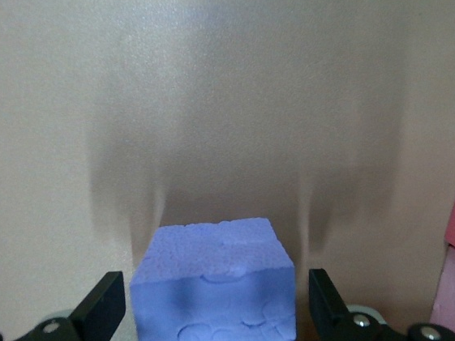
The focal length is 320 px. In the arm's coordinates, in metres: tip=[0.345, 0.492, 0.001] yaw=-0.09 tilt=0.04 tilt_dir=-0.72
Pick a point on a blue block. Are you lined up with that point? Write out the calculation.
Blue block: pixel (213, 285)
Going straight down, the gripper lands at: (217, 269)
Gap right in the image ≈ 0.001 m
Gap up in the image ≈ 0.025 m, after correcting for the viewing angle (in raw pixels, the point is below the landing spot)
Image right, in the arm's axes = (cos(yaw), sin(yaw)) = (cos(-0.09), sin(-0.09)) = (0.996, -0.090)
Image up, in the arm's axes = (-sin(yaw), cos(yaw)) = (0.090, 0.996)
Move = gap right × image right + gap up × image up = 0.001 × (0.996, -0.090) + 0.025 × (0.090, 0.996) = (0.003, 0.025) m
Target = tip + move = (0.345, 0.492) + (0.003, 0.025) = (0.348, 0.517) m
Length of the move = √(0.003² + 0.025²) = 0.025 m
Lined up (within 0.02 m)? 0.025 ≥ 0.02, so no
